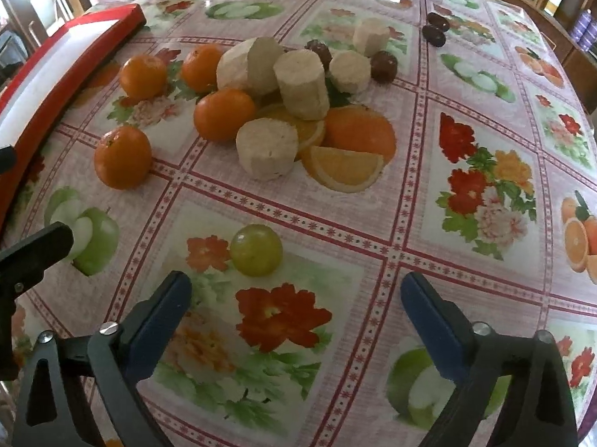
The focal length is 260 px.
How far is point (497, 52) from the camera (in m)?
0.202
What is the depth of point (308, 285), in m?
0.115
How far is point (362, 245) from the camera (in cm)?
12.2
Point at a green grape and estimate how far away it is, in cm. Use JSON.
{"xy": [256, 250], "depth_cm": 10.3}
